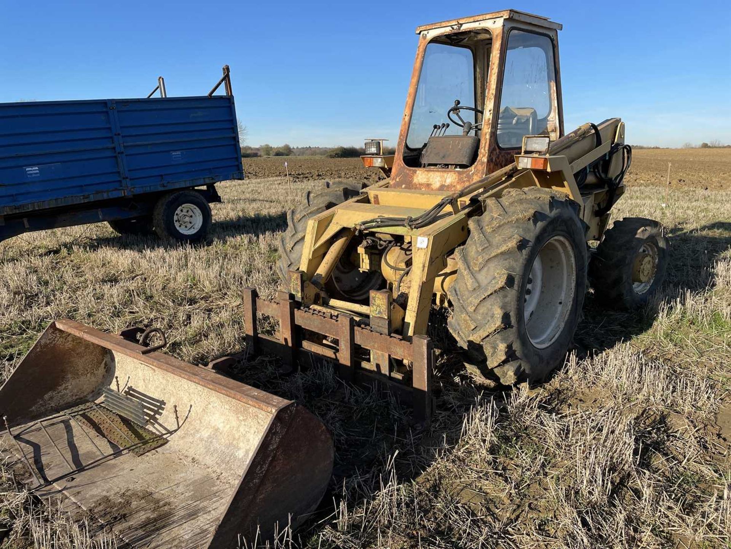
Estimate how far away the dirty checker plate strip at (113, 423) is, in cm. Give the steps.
Endpoints: (95, 410), (136, 441)
Real size ≈ 32.2 cm
Size in pixels = √((136 - 95)² + (441 - 410)²) = 51 px
Focal length ≈ 540 px
Depth = focal length × real size / size in pixels = 540 × 32.2 / 51 = 340.9 cm
